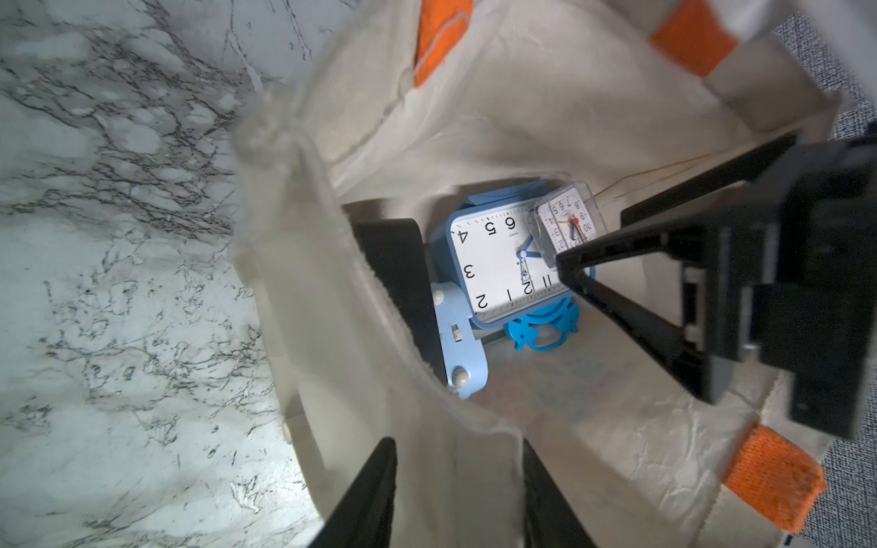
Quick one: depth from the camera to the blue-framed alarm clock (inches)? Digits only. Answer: 10.4
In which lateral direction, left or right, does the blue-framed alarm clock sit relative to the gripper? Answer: right
